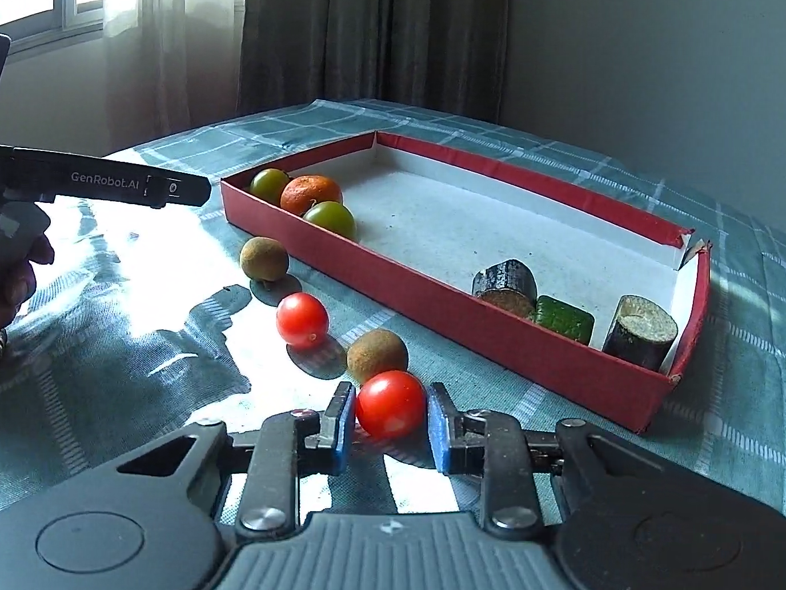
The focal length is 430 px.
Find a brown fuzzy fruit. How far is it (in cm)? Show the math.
Location: (376, 354)
Edges: (347, 363), (405, 345)
Span in pixels = √((405 − 347)² + (363 − 345)²) = 61 px
Actual span ≈ 2.5 cm
Distance = focal length × actual span ÷ span in pixels = 430 × 2.5 ÷ 61 = 17.6 cm
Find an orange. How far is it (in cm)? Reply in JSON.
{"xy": [311, 194], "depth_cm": 28.0}
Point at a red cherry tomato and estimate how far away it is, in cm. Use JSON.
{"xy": [391, 403], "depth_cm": 15.0}
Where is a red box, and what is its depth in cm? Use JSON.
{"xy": [509, 333], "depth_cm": 18.2}
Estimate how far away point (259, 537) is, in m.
0.053
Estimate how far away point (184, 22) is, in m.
0.712
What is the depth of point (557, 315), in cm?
18.5
